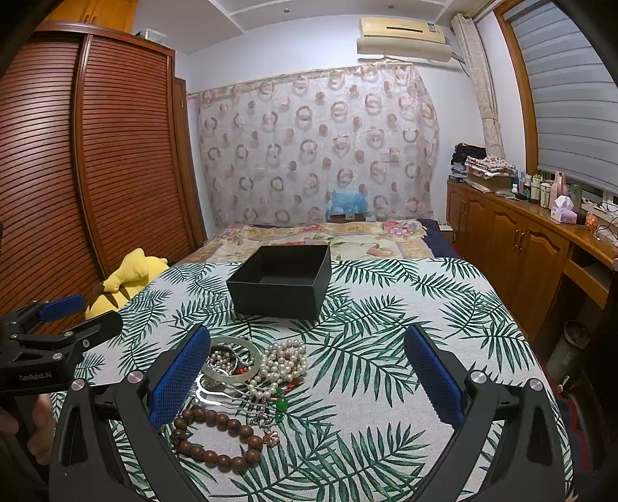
How far is the surface at (445, 139) from me, looking through this camera? (Unit: cm) Digits only. 173.2
Say the depth of the surface at (469, 211). (Unit: cm) Digits only. 155.9
How far does the surface at (339, 395) lie from the point of view of this shot? (Unit: cm) Digits only. 20.6
Tell me by how much the surface at (361, 200) is farther from the camera than the surface at (129, 290). (Unit: cm) Digits only. 144.1
I'm wondering how far the surface at (445, 139) is from the surface at (130, 145). (Unit: cm) Digits only. 241.3
is the surface at (130, 145) nearer to camera compared to the surface at (317, 339) no
The surface at (361, 200) and the surface at (339, 395): distance? (Unit: cm) Digits only. 204.4
